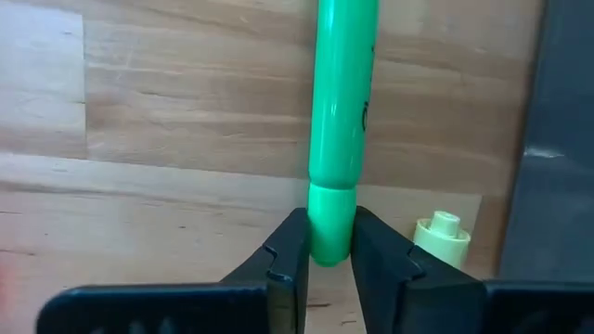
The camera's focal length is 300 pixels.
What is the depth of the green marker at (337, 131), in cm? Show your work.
True size ≈ 1.5 cm
Opposite edges: (311, 130), (365, 134)
Apparent size = sqrt((365 - 311)^2 + (134 - 130)^2) = 54 px
Distance from the camera = focal length * true size / apparent size = 300 * 1.5 / 54 = 8.3 cm
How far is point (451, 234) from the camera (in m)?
0.106
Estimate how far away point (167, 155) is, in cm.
9.9
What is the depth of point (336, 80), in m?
0.081
